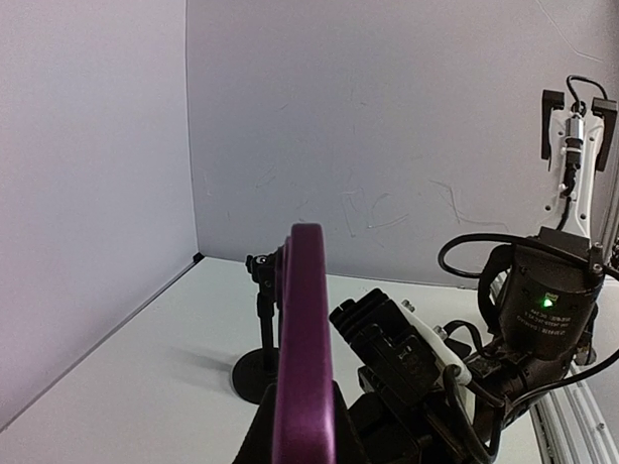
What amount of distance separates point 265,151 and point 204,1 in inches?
16.06

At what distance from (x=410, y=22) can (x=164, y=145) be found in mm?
596

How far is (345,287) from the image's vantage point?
2.406ft

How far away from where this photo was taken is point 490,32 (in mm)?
558

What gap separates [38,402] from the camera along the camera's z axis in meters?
0.363

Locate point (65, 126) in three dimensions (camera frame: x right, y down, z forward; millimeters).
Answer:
(-391, -166, 434)

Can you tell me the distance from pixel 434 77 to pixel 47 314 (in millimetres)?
837

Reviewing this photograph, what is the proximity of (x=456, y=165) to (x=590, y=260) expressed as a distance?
1.899 ft

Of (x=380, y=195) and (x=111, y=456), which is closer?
(x=111, y=456)

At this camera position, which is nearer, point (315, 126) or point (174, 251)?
point (315, 126)

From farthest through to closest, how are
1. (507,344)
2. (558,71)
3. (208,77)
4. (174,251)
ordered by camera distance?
(174,251), (208,77), (558,71), (507,344)

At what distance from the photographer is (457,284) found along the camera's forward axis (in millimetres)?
760

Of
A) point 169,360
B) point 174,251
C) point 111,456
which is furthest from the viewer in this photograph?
point 174,251

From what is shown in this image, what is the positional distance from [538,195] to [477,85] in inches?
11.01

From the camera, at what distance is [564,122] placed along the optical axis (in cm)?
28.2

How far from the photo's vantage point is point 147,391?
0.431m

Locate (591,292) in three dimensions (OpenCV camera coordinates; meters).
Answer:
(0.143, 0.032, 0.132)

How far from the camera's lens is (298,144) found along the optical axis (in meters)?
0.743

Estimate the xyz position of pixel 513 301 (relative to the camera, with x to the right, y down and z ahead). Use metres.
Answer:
(0.112, 0.039, 0.164)

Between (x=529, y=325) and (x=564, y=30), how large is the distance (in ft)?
2.413

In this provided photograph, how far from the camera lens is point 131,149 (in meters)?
0.604

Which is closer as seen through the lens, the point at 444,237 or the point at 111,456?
the point at 111,456

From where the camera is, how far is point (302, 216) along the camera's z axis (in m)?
0.799
